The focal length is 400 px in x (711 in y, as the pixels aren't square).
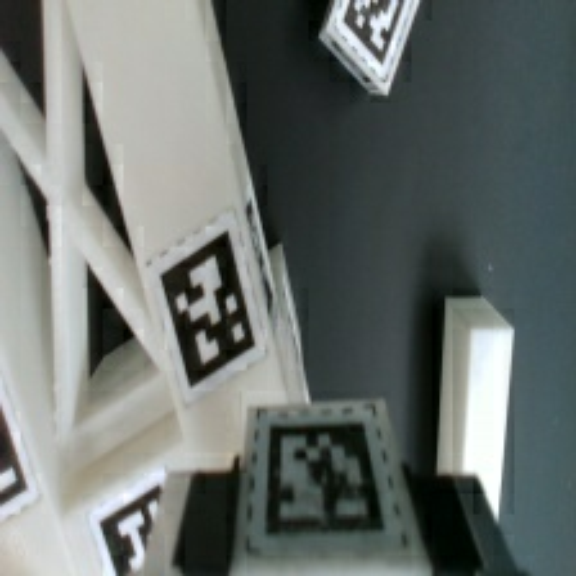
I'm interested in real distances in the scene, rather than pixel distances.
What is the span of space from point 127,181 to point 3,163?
0.050 m

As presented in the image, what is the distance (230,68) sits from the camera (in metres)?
0.197

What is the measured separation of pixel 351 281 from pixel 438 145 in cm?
5.9

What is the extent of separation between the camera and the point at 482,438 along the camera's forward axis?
0.644 ft

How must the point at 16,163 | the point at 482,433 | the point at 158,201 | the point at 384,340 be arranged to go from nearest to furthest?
the point at 158,201 → the point at 16,163 → the point at 482,433 → the point at 384,340

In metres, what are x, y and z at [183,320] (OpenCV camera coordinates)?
(-0.030, 0.006, 0.112)

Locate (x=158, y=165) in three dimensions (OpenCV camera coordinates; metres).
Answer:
(-0.035, -0.017, 0.107)

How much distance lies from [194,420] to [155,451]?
0.046ft

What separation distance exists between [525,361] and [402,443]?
7.2 cm

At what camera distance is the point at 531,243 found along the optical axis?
216 mm

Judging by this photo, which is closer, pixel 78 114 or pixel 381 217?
pixel 78 114

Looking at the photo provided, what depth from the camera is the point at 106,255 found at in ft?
0.391

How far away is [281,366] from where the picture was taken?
0.117 m

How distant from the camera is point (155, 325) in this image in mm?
112

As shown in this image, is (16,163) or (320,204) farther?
(320,204)

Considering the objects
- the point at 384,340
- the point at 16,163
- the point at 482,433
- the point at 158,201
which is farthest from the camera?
the point at 384,340

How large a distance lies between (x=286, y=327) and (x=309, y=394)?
0.075m

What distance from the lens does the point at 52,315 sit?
0.132 meters

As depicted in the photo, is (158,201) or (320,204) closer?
(158,201)

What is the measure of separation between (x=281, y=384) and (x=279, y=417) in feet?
0.102

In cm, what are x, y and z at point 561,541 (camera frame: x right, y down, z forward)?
(16.3, 8.8, 24.5)

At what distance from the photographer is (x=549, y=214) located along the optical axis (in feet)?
0.703

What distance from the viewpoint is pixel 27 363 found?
4.68 inches
